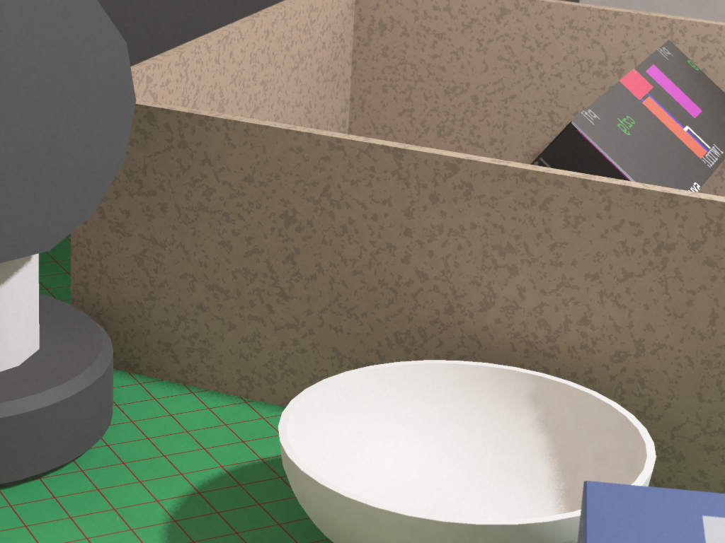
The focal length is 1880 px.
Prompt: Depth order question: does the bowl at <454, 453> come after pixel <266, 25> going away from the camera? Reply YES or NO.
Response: NO

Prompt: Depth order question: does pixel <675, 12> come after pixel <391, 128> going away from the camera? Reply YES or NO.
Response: YES

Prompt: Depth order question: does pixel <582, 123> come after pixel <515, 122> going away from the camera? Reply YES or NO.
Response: NO

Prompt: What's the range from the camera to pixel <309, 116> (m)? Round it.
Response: 1.01 m

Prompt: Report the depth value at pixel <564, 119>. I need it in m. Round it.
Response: 1.01 m

